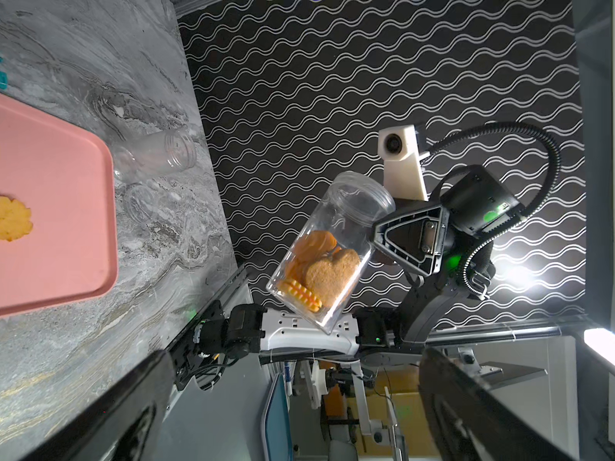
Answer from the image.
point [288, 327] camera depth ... 51 cm
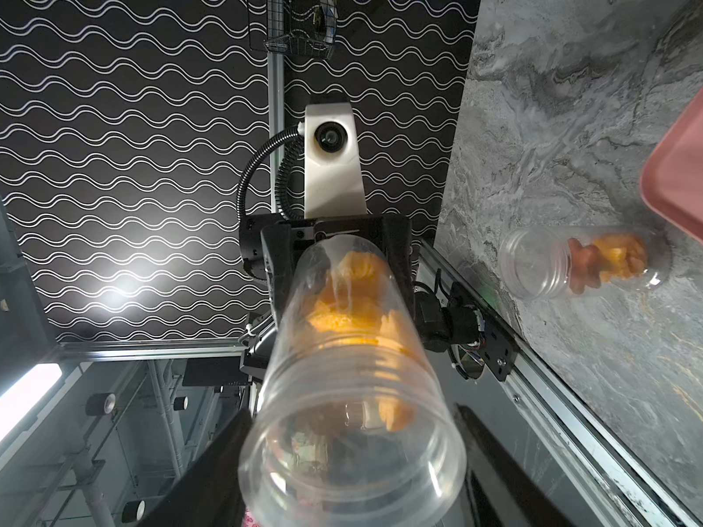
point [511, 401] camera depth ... 45 cm
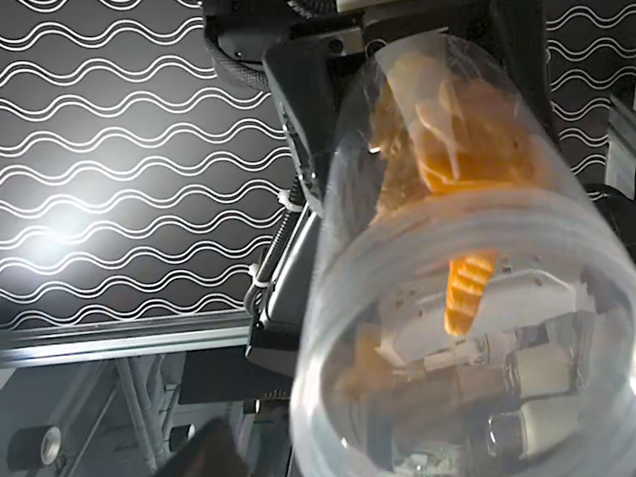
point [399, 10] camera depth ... 20 cm
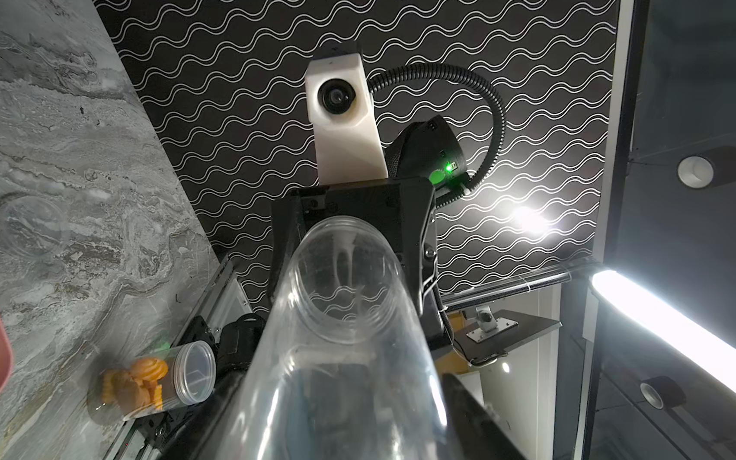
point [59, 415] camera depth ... 27 cm
